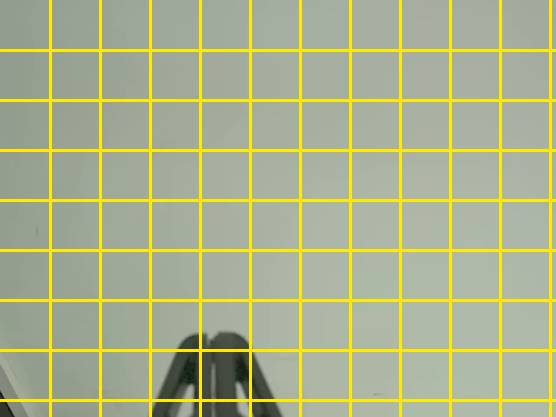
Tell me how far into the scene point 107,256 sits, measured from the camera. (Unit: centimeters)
68.3
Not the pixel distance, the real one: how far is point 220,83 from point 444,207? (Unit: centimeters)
29.7
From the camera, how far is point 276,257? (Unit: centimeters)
69.7
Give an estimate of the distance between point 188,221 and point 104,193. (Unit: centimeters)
10.7
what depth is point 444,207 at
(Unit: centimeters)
68.2
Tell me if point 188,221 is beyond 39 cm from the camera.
Yes
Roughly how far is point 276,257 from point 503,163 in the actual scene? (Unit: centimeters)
27.5
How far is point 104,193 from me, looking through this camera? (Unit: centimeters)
65.1
